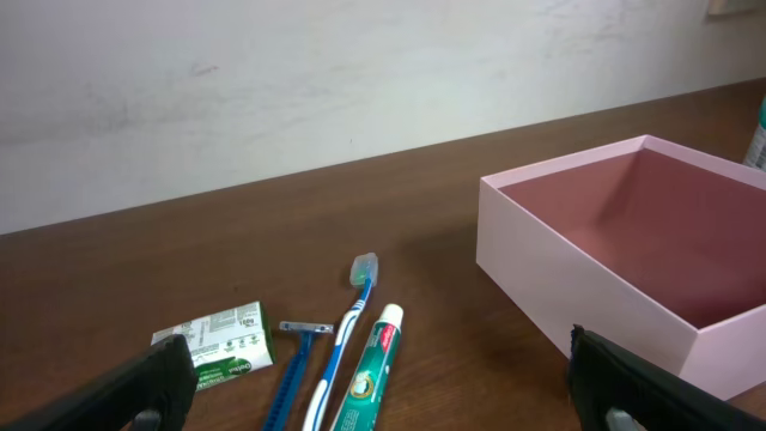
**Question:** Which way and how far, horizontally and vertically, to line the fingers up with the green toothpaste tube at (357, 413)? (Unit: cm) Use a full sentence.
**Answer:** For the TCP to aim directly at the green toothpaste tube at (357, 413), the required in-plane correction is 1.6cm left and 14.7cm down.

**Question:** Relative to where the hand is now, is the blue toothbrush at (365, 262) left or right? Use a full sentence.
**Answer:** With the gripper as reference, the blue toothbrush at (365, 262) sits to the left.

**Question:** Straight-line distance, gripper fingertips to the container at (624, 232)? (Unit: cm) Use a full sentence.
**Answer:** The container at (624, 232) is located 39.3cm from the end effector's fingertips.

**Question:** How far does the hand need to go straight ahead to be even with the blue toothbrush at (365, 262)? (Unit: cm) Use a full sentence.
**Answer:** Projected onto the approach axis, the distance from the fingertips to the blue toothbrush at (365, 262) comes to 25.0cm.

**Question:** What's the along-axis gap between the gripper tips and the green toothpaste tube at (357, 413)? (Unit: cm) Use a full sentence.
**Answer:** The green toothpaste tube at (357, 413) lies ahead of the gripper tips, along the gripper axis, by 9.4cm.

